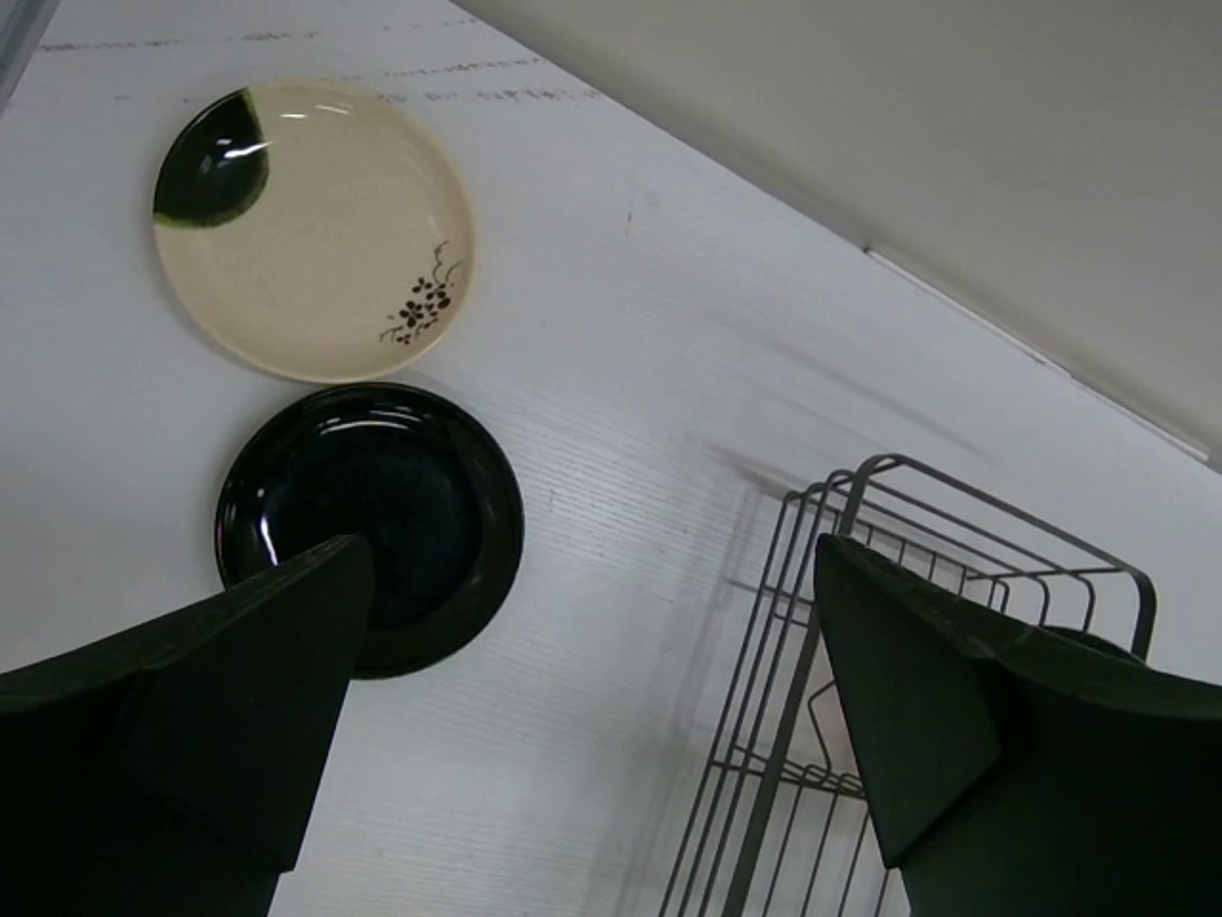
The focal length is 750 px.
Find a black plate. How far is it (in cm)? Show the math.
Pixel: (384, 463)
Edge pixels: (254, 436), (498, 603)
Size in the image = sqrt((498 - 254)^2 + (603 - 436)^2) = 296 px
Actual size ≈ 14.8 cm
Depth = focal length * actual size / size in the image = 750 * 14.8 / 296 = 37.5 cm
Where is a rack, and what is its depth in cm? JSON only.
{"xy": [965, 535], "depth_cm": 55.6}
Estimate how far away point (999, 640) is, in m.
0.089
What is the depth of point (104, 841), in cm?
7.4
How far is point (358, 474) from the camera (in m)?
0.380
